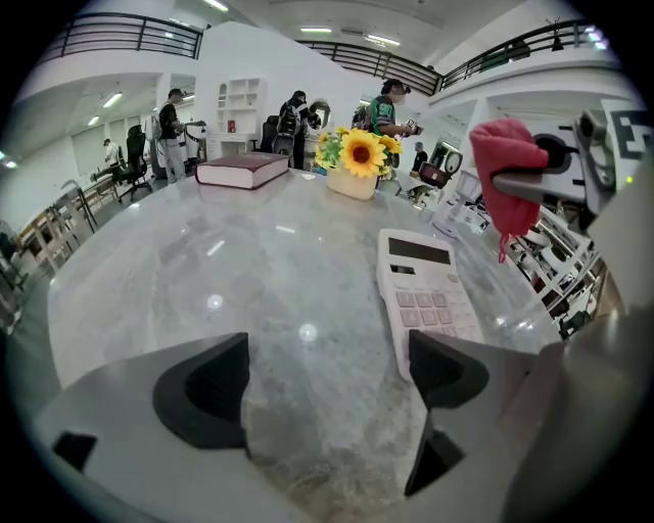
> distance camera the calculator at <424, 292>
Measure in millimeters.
136
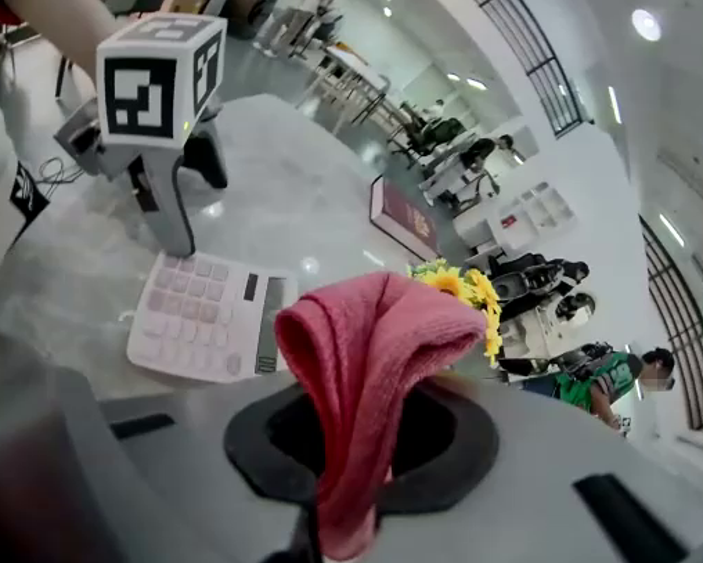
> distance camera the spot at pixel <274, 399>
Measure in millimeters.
71
